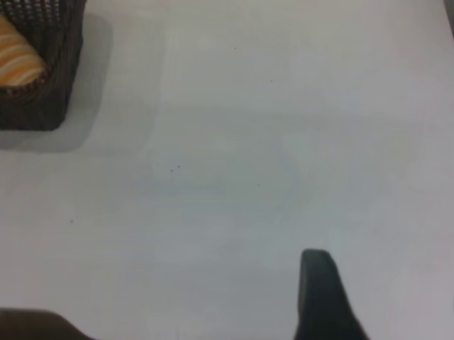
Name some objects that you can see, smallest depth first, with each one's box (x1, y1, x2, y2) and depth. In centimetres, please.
1. orange striped bread: [0, 14, 45, 86]; 46.2 cm
2. dark brown wicker basket: [0, 0, 86, 130]; 54.2 cm

